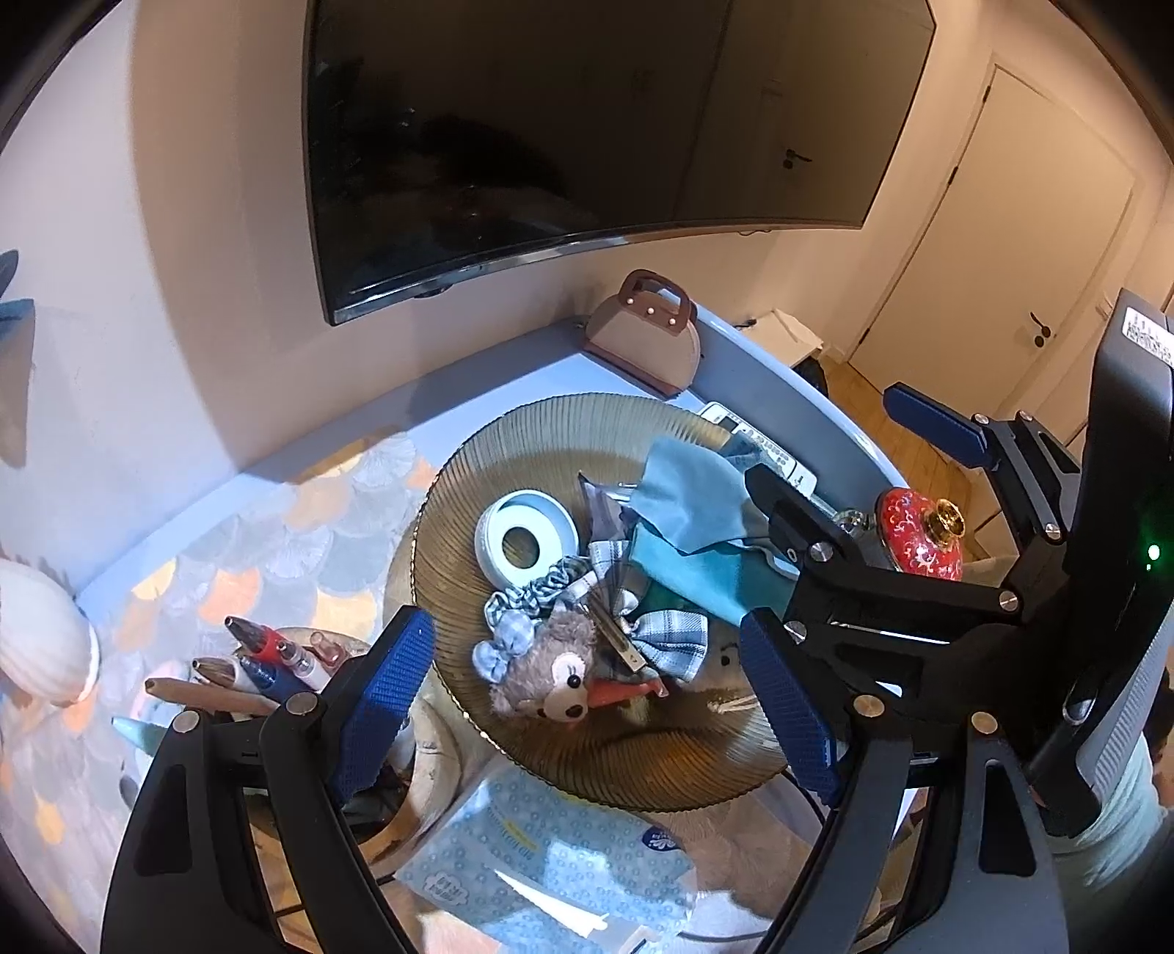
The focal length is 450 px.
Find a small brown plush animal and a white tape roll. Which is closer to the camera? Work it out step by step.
Small brown plush animal: at (544, 684), depth ≈ 19.0 cm
White tape roll: at (532, 511), depth ≈ 29.5 cm
Comparison: 19.0 < 29.5
Closer to the camera: small brown plush animal
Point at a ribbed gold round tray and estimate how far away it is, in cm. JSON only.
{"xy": [650, 753], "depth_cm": 22.1}
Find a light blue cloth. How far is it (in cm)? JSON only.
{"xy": [727, 581], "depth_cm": 22.7}
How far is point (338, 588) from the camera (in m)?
0.257
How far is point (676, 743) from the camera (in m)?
0.232
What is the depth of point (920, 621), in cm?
9.4
